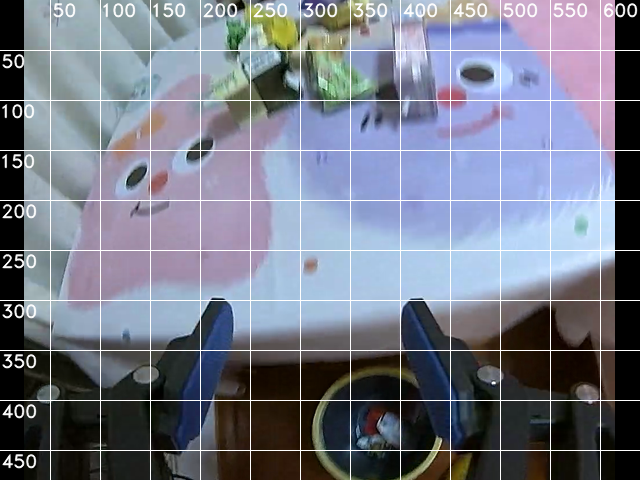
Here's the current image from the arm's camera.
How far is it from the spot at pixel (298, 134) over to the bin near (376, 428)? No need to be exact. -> Approximately 27 inches
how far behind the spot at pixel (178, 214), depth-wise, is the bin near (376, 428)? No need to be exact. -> Approximately 15 inches
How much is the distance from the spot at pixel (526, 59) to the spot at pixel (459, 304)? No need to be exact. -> Approximately 12 inches
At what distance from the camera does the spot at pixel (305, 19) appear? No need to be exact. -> Approximately 20 inches
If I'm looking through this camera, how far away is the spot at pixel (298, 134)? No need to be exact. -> Approximately 15 inches
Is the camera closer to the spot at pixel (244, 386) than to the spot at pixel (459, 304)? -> No
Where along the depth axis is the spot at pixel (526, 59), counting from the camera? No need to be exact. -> Approximately 13 inches
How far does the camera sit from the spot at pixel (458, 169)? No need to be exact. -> Approximately 11 inches
